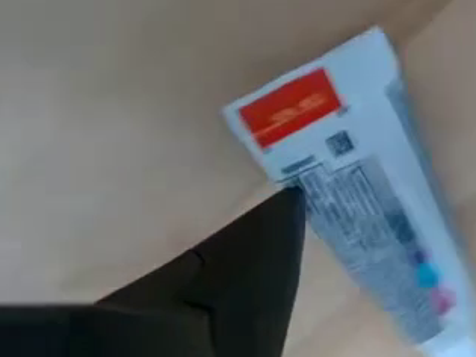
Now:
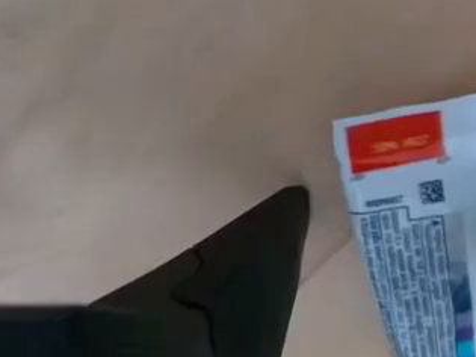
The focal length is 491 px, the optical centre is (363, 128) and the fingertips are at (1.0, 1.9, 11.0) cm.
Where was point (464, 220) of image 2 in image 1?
[380, 159]
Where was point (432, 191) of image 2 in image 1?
[340, 143]
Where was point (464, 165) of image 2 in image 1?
[365, 110]
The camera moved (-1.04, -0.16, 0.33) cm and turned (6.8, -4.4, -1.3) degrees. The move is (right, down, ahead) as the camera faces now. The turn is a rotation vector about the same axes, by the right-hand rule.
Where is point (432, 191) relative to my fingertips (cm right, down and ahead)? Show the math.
In image 1: (340, 143)
Lens distortion: small
Corrected for the turn = (340, 143) rotated by (-6.8, 4.4, 1.3) degrees = (377, 202)
Parallax in x = 377 - 432 = -55 px
Pixels from centre = 377 - 363 = 14 px
Depth = (focal length × move right - pixels from centre × move ahead) / parallax = (491 × (-1.04) - 14 × 0.33) / (-55) = (-510.64 - 4.62) / (-55) = -515.26 / (-55) = 9.4 cm
Right of the camera = (x - centre x) × depth / focal length = (432 - 363) × 9.4 / 491 = 1.3 cm
Down from the camera = (y - centre y) × depth / focal length = (191 - 128) × 9.4 / 491 = 1.2 cm
From the fingertips = (right, down, depth) - fingertips = (1.3, 1.2, 9.4) - (1.0, 1.9, 11.0) = (0.3, -0.7, -1.6) cm
Between the fingers? maybe
